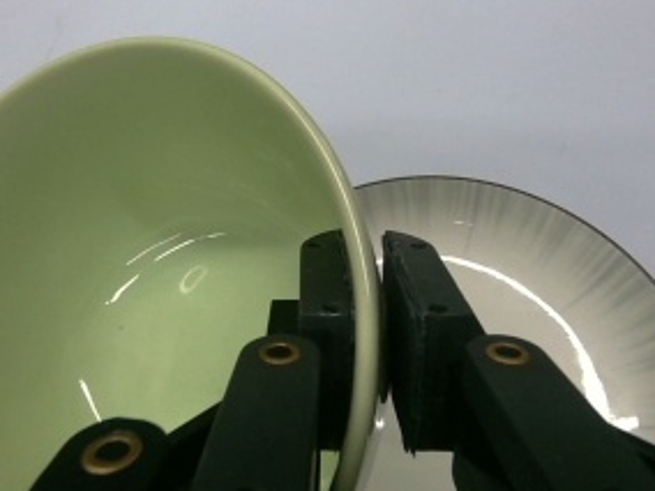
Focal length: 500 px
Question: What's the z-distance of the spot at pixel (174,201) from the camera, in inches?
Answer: Around 7 in.

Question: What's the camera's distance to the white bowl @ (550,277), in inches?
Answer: Around 8 in.

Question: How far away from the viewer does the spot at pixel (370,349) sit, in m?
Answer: Around 0.08 m.

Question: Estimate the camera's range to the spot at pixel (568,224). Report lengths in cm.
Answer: Around 19 cm.

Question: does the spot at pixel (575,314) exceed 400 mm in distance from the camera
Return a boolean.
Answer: False

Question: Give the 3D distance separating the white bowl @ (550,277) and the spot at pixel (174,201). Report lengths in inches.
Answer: Around 6 in.

